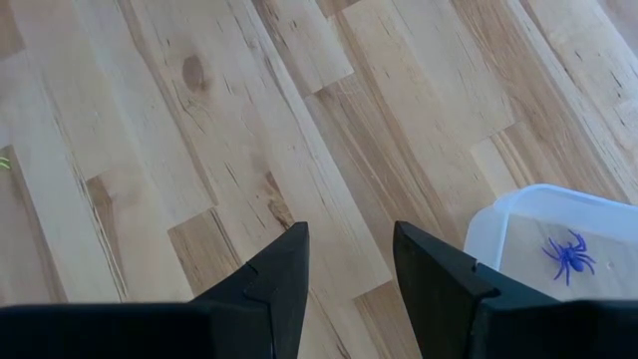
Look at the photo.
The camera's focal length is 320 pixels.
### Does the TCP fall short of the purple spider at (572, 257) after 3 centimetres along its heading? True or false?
True.

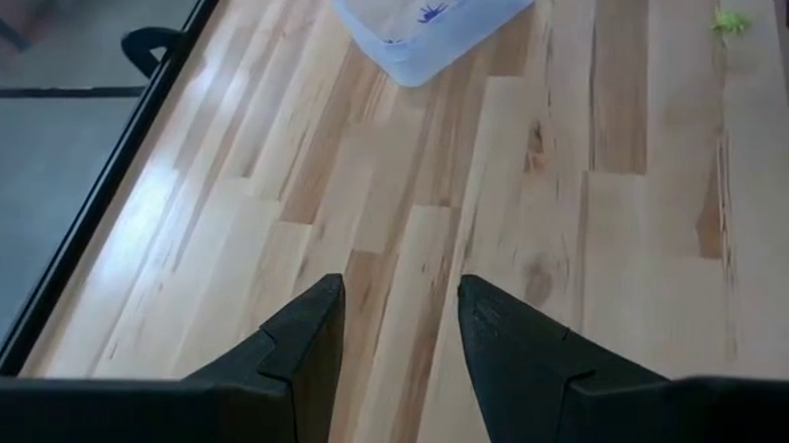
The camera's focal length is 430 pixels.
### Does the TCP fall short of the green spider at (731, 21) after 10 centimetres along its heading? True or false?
True.

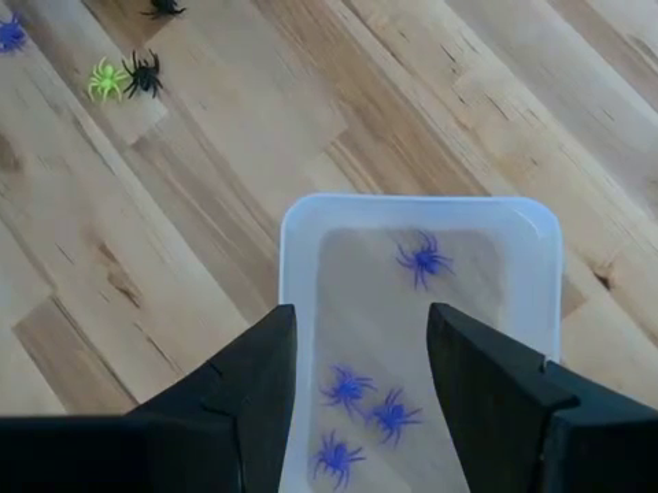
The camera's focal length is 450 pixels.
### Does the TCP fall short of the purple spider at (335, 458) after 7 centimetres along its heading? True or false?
True.

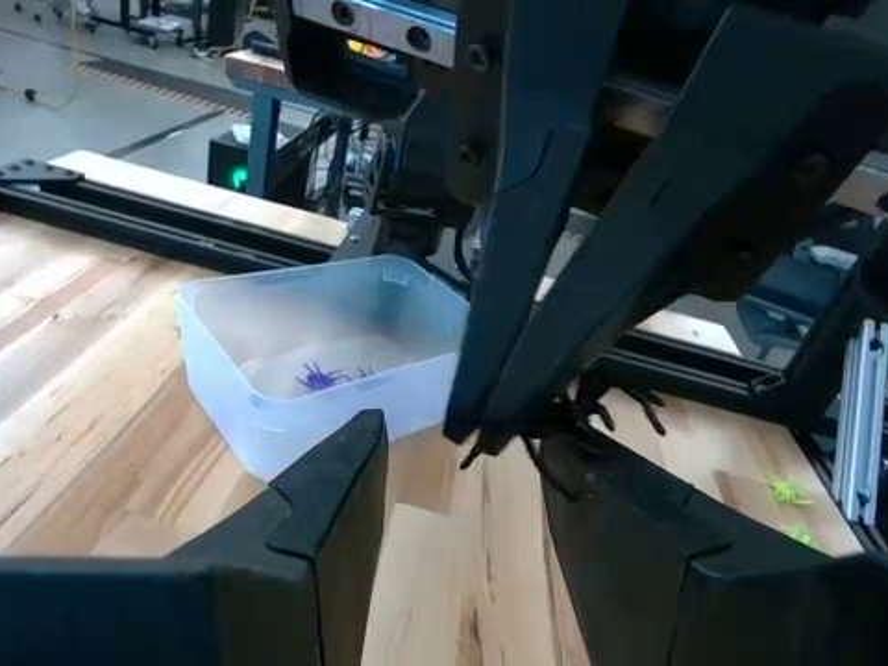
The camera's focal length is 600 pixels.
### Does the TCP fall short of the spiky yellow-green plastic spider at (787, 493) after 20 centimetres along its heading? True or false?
True.

